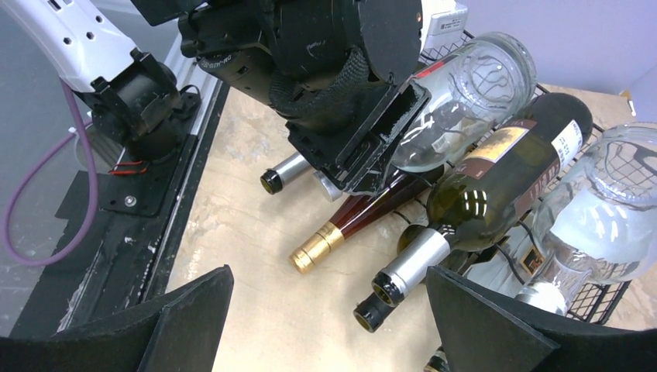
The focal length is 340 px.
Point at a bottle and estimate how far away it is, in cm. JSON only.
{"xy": [479, 199], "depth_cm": 28.2}
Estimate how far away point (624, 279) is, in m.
0.276
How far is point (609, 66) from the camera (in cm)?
60.0
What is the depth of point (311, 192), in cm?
46.2
